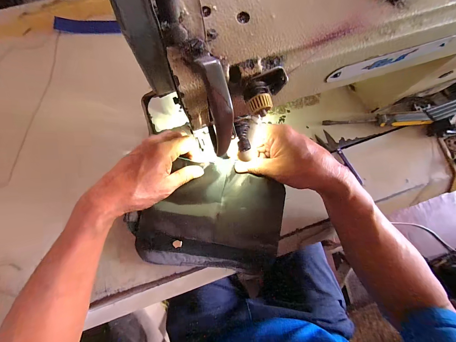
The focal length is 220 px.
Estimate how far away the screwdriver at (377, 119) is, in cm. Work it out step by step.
Opposite edges: (322, 124), (428, 115)
Real size across the line of sight ~ 16.4 cm
Size in the image = sqrt((428 - 322)**2 + (124 - 115)**2) = 106 px
Depth = focal length * real size / size in the image = 220 * 16.4 / 106 = 34.0 cm
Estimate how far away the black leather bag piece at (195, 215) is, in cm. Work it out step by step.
Opposite edges: (126, 215), (282, 215)
Real size across the line of sight ~ 21.3 cm
Size in the image = 282 - 126 = 156 px
Depth = focal length * real size / size in the image = 220 * 21.3 / 156 = 30.0 cm
